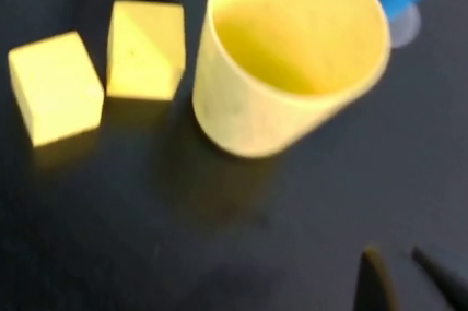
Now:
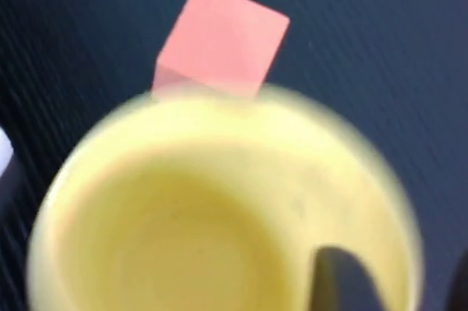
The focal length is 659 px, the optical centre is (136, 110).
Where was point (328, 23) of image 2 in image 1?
out of view
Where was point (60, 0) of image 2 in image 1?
out of view
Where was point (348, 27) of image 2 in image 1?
out of view
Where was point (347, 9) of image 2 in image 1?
out of view
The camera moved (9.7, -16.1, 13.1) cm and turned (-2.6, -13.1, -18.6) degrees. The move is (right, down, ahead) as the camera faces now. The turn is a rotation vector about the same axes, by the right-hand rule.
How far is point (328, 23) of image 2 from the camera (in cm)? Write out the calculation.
In image 1: out of view, so can't triangulate
Depth ≈ 31.0 cm
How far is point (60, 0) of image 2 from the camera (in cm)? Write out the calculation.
In image 1: out of view, so can't triangulate
Depth ≈ 29.8 cm
